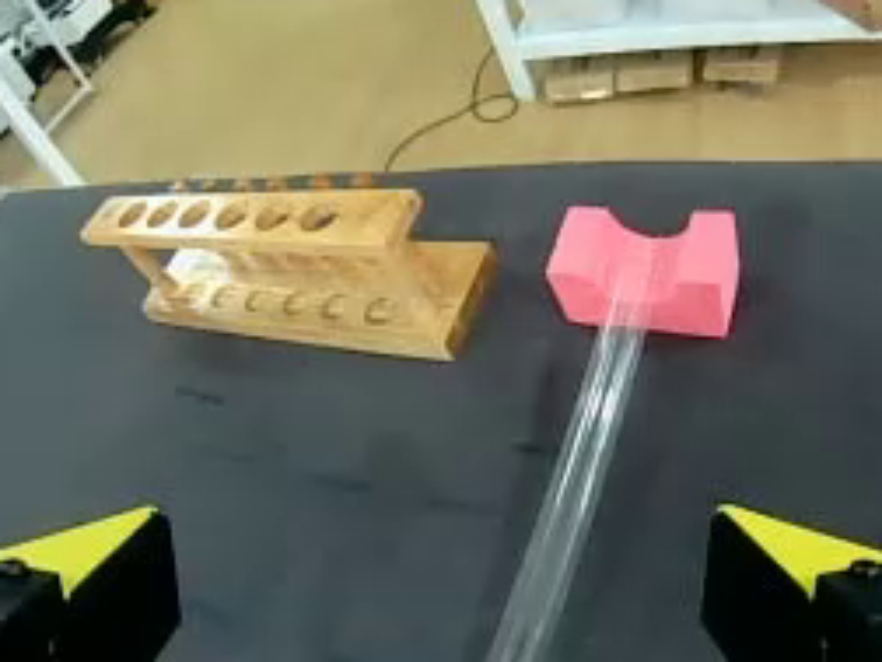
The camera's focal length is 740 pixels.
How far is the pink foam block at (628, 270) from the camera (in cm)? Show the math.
Physical size ~ 8.4 cm
Edge pixels: (547, 268), (736, 274)
Size in pixels = sqrt((736 - 547)**2 + (274 - 268)**2) = 189 px
Distance = focal length * physical size / size in pixels = 740 * 8.4 / 189 = 32.9 cm
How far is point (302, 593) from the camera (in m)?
0.304
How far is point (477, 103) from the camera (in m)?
1.936
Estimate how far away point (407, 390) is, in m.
0.364
